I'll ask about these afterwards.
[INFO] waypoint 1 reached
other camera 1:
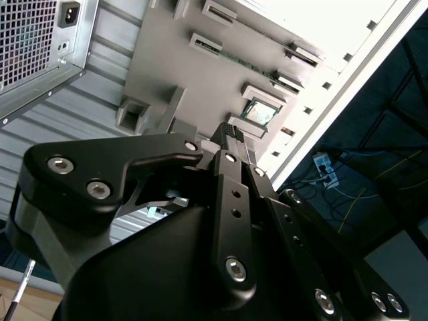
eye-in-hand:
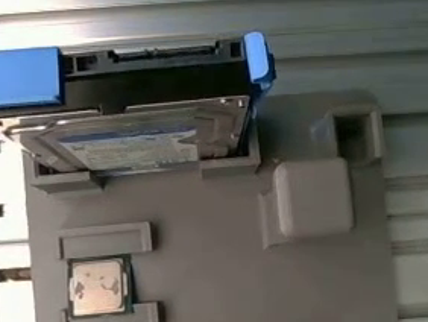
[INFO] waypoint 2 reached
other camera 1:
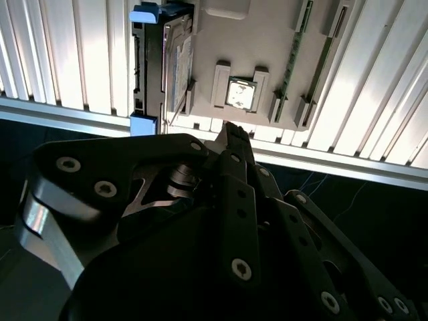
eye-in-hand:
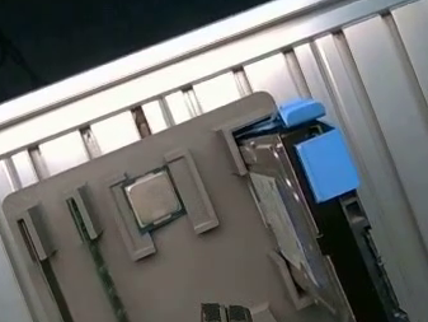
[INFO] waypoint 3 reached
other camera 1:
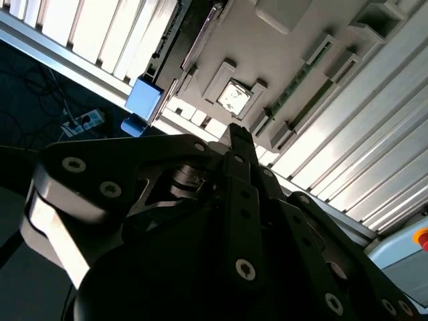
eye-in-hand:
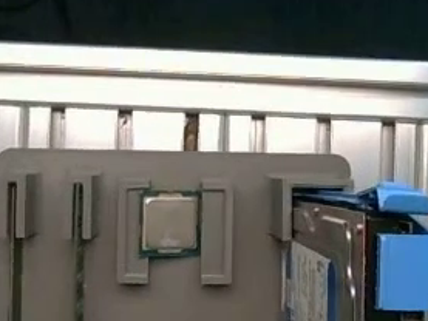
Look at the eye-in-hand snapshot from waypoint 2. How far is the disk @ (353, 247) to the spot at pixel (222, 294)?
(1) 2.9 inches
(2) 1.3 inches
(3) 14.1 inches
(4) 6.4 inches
4
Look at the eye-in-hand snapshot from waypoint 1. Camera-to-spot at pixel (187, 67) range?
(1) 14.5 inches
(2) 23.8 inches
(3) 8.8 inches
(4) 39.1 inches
3
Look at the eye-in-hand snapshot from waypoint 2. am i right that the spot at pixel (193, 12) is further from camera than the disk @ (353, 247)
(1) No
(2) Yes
2
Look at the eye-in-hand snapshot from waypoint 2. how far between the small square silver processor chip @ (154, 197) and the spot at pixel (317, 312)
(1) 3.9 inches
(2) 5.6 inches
2
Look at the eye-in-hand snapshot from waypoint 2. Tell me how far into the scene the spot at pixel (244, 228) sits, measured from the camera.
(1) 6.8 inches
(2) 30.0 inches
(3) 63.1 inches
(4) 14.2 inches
4
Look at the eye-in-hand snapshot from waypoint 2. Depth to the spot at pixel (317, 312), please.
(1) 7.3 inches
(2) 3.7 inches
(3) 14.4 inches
3
